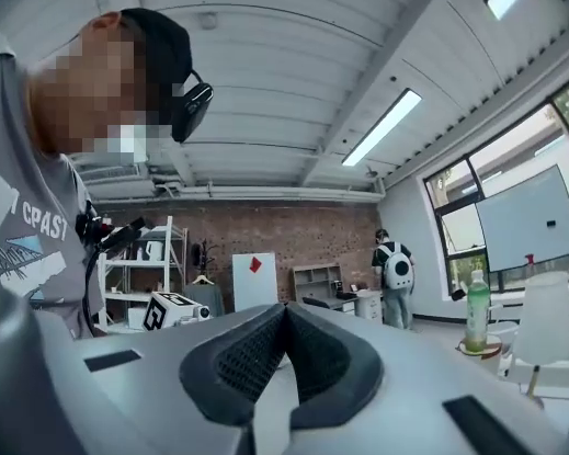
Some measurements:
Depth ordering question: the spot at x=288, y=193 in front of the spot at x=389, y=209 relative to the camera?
Yep
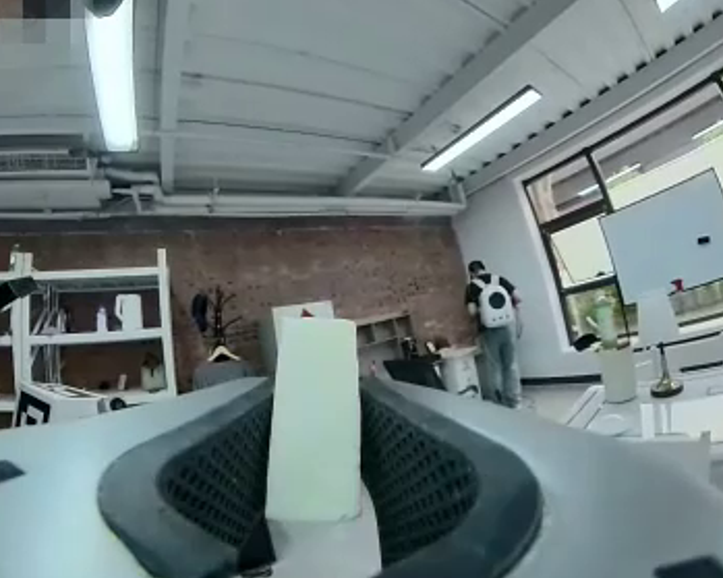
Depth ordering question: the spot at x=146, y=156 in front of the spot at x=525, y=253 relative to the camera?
Yep
